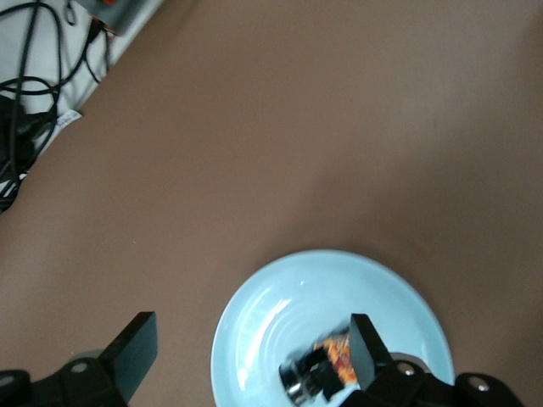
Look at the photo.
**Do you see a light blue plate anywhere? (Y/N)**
Y

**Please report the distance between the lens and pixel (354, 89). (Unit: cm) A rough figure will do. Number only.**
30

